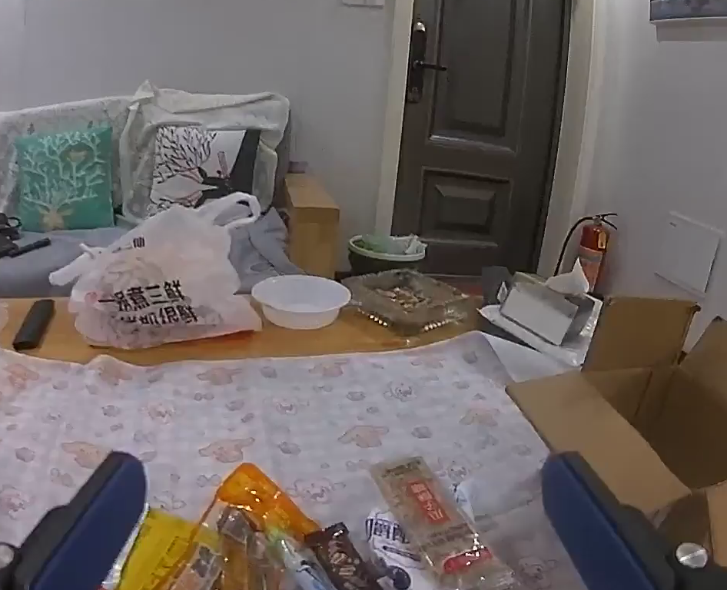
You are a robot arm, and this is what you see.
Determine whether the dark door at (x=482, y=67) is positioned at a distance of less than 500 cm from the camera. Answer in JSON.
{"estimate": true}

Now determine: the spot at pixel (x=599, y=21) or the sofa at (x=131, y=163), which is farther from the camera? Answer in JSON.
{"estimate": "spot at pixel (x=599, y=21)"}

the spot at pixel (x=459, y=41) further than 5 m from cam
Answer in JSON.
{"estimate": false}

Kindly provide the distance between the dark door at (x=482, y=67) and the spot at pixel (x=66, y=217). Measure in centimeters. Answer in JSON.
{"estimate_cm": 193.9}

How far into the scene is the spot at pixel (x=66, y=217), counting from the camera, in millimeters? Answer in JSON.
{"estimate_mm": 1397}

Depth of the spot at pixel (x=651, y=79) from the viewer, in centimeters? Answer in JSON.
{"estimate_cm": 170.3}

